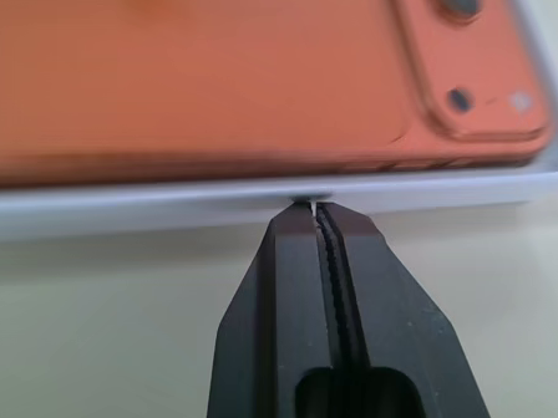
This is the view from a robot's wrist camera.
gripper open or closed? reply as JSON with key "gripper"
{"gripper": "closed"}
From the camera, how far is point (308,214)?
8.5 cm.
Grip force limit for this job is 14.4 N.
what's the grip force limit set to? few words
14.4 N
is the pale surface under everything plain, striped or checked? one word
Plain
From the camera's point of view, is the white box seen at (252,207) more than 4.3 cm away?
Yes.
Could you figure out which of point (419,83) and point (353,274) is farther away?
Point (419,83).
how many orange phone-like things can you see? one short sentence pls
There is one orange phone-like thing.
